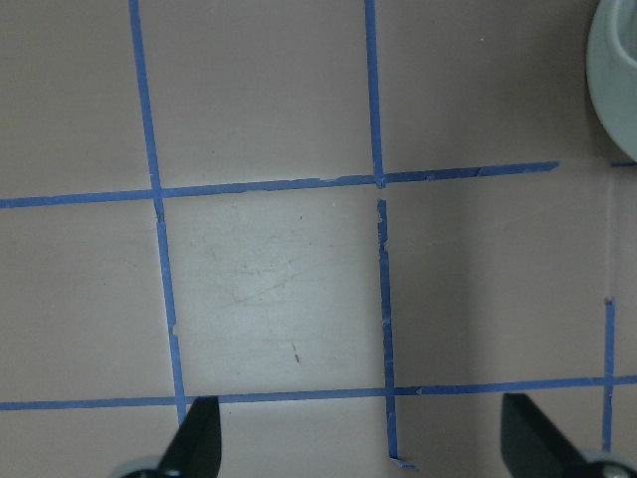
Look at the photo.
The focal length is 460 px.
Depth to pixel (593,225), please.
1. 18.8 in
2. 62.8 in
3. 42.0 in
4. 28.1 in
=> 1
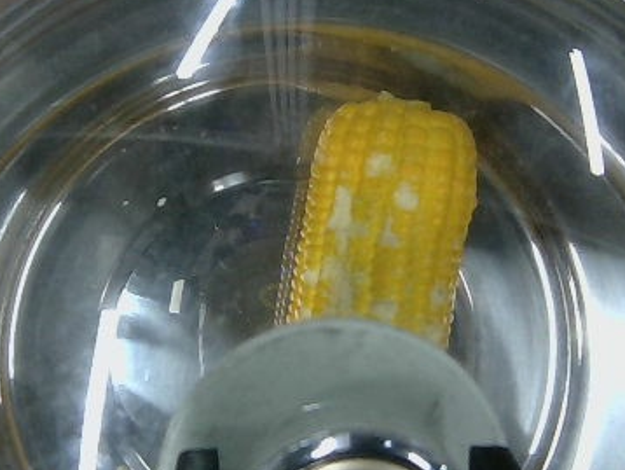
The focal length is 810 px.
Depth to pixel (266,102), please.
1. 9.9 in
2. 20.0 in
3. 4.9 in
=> 1
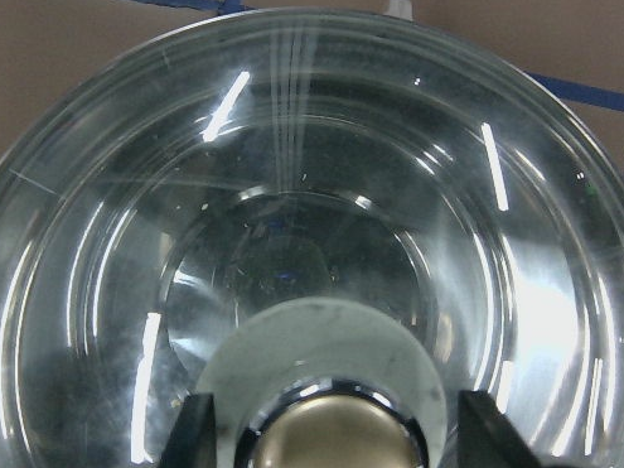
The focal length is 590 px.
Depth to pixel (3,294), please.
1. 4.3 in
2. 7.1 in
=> 2
